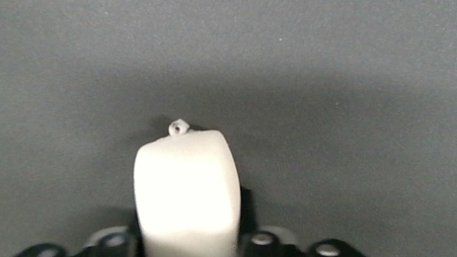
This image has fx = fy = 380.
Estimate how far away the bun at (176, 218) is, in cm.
12.3
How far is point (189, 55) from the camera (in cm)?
14.7
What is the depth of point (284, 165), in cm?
15.5
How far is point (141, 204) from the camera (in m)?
0.123
